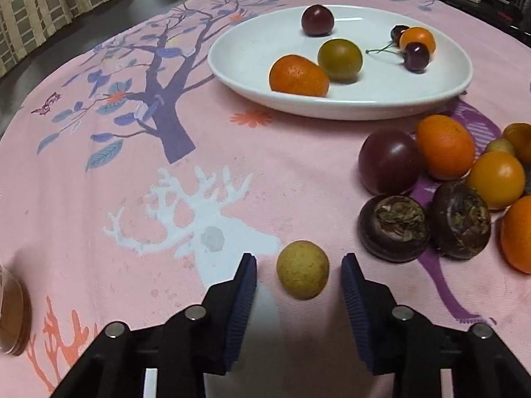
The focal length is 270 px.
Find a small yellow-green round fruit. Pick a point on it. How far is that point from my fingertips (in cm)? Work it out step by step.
Where the fingertips would meet: pixel (297, 265), depth ≈ 13.1 cm
Small yellow-green round fruit: pixel (303, 275), depth ≈ 11.5 cm
Forward = object depth − fingertip depth = 11.5 − 13.1 = -1.6 cm
Right of the fingertips ≈ 0.2 cm
Down from the fingertips ≈ 0.0 cm
Distance = √(forward² + right² + down²) = √((-1.6)² + 0.2² + 0.0²) = 1.6 cm
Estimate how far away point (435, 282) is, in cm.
12.4
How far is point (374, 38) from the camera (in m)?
0.28
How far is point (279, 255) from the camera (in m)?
0.13
